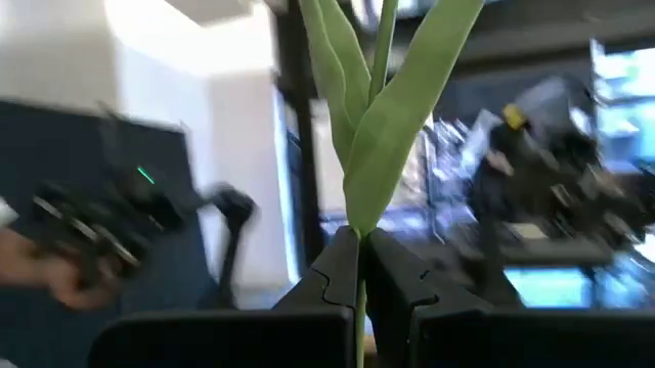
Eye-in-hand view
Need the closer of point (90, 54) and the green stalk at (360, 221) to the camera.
The green stalk at (360, 221) is in front.
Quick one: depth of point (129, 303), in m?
It's about 2.20 m away.
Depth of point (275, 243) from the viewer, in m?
3.70 m or so.
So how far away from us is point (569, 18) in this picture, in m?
That's 3.45 m.
